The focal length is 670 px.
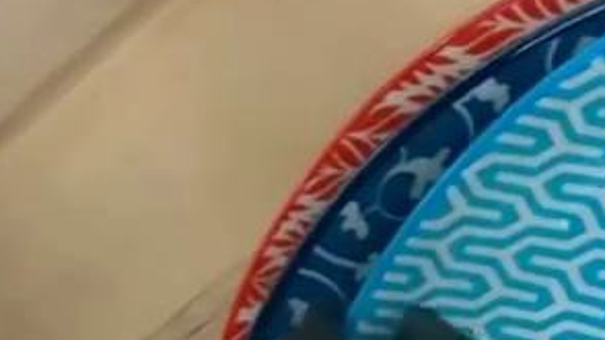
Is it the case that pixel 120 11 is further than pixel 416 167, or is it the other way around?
pixel 120 11

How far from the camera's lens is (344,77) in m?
0.14

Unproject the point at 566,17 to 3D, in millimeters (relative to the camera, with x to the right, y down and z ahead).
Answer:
(36, -21, 92)

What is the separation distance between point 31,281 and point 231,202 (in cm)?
5.3

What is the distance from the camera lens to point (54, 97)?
0.15m

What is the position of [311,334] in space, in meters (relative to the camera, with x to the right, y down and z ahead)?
(0.001, 0.023, 0.090)

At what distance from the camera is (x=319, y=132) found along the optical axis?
13.8 cm

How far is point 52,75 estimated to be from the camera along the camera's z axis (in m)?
0.15

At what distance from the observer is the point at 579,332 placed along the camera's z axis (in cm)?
9.9

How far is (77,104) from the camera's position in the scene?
146 millimetres

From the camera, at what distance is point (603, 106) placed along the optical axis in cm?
9.1

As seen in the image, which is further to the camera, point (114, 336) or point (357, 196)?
point (114, 336)

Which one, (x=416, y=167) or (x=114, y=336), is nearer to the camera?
(x=416, y=167)

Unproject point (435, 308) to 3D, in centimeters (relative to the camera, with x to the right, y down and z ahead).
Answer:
(2.0, 2.1, 9.8)

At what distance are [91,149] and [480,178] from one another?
89 mm

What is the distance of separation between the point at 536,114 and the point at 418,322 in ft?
0.11

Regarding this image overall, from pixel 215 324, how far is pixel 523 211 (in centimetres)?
7.9

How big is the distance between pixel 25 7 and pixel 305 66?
0.204ft

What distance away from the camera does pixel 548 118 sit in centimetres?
9.1

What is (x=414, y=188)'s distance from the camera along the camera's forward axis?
95 mm
